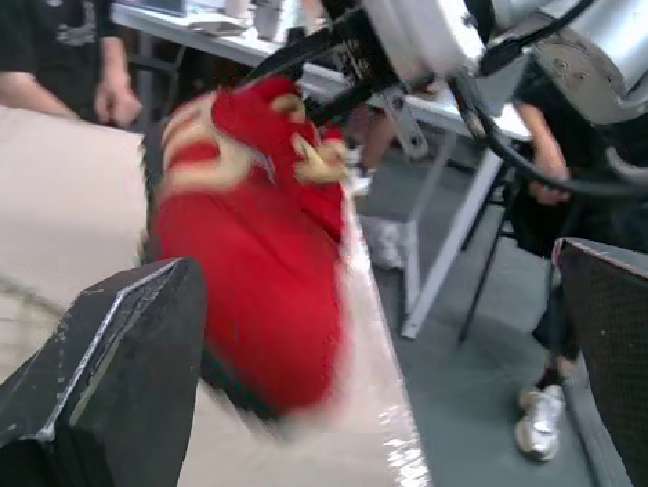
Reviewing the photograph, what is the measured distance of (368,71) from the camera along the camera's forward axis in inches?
9.34

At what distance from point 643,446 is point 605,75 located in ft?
0.827

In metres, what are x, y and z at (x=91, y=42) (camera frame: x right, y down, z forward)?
(-0.453, -0.394, 1.056)

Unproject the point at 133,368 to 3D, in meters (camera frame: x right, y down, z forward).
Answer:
(-0.023, 0.015, 0.066)

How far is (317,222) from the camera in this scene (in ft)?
0.632

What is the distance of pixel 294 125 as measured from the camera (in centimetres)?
21.3

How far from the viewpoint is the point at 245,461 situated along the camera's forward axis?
0.315 meters

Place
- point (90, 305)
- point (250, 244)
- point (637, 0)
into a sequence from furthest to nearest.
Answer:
1. point (637, 0)
2. point (250, 244)
3. point (90, 305)

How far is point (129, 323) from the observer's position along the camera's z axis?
0.069m

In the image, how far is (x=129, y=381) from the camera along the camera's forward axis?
6.5 centimetres

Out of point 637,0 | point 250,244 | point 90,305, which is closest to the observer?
point 90,305

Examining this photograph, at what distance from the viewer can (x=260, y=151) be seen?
0.204m

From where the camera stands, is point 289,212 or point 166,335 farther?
point 289,212

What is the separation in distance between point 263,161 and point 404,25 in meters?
0.075

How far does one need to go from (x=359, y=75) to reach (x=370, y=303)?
26.7 centimetres

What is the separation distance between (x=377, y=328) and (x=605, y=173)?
0.209 meters

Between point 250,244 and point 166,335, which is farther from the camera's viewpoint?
point 250,244

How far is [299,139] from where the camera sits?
0.210 m

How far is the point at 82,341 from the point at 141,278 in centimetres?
1.6

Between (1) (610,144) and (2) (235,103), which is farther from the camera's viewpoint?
(1) (610,144)

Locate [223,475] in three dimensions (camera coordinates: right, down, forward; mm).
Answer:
(-55, 127, 303)

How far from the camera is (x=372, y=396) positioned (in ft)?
1.273

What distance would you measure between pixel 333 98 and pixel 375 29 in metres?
0.035
